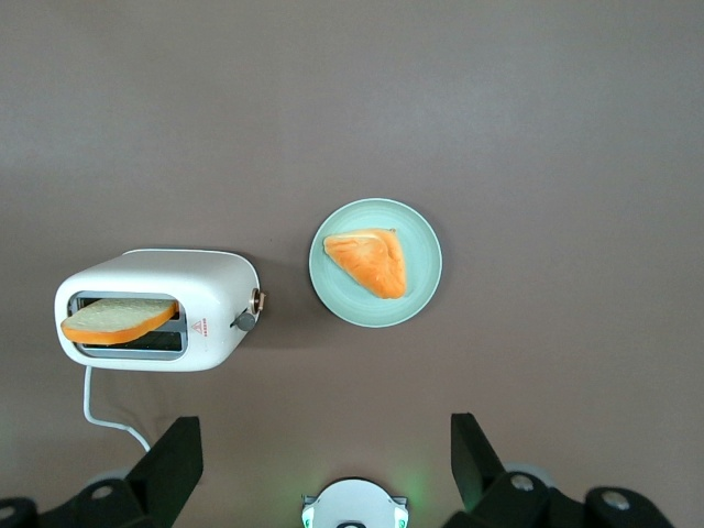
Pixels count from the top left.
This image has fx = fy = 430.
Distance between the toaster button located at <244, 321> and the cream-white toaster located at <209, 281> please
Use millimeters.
Around 68mm
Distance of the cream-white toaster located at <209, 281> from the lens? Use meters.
Around 0.530m
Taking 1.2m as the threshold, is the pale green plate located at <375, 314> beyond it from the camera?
No
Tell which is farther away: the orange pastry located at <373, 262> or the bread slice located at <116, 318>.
The orange pastry
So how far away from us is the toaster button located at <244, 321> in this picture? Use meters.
Around 0.542m
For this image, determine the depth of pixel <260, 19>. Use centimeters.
Around 59.3cm
